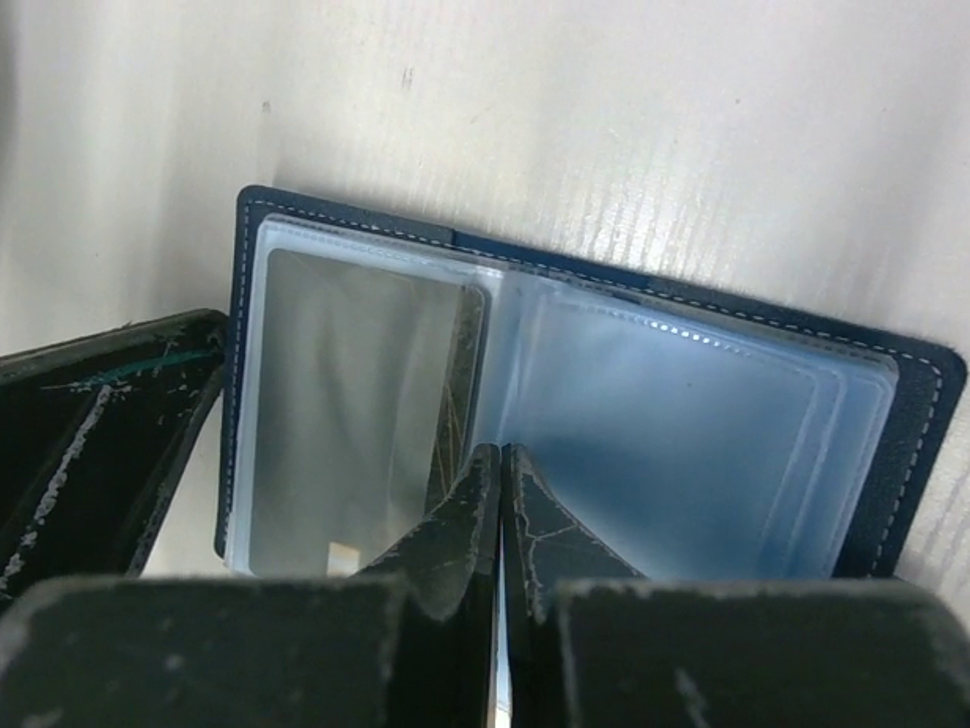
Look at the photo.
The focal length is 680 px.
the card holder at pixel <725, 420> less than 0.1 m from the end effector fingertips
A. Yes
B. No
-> A.
